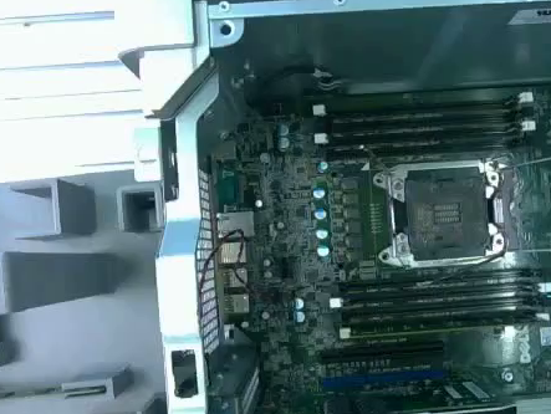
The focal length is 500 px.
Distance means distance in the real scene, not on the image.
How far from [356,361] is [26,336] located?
24.4 centimetres

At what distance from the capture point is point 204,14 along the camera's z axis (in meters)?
0.220

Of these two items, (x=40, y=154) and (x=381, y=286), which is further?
(x=40, y=154)

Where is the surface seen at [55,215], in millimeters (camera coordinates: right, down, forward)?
(-147, 6, 345)

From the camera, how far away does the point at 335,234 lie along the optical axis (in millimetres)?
355

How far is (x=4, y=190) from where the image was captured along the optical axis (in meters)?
0.388

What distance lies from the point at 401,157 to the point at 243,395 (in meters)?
0.199

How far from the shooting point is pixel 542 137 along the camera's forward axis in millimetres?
350

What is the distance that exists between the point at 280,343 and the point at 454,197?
165 millimetres

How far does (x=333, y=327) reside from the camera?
1.147ft

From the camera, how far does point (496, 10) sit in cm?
22.0

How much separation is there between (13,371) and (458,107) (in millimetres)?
383

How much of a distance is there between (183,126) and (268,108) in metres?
0.147

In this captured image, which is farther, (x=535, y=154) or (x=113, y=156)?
(x=113, y=156)

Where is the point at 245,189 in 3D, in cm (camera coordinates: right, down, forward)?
(-2.1, -1.2, 36.4)

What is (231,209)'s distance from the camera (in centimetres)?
35.7

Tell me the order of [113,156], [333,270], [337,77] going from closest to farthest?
[337,77] < [333,270] < [113,156]

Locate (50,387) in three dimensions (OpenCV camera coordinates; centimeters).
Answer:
(-16.6, 13.4, 37.3)

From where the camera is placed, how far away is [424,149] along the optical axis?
1.164 feet

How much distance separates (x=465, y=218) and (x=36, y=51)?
352 mm

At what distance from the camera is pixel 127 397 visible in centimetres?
36.8

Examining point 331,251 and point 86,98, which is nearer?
point 331,251

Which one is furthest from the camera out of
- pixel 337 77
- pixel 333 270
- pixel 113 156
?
pixel 113 156
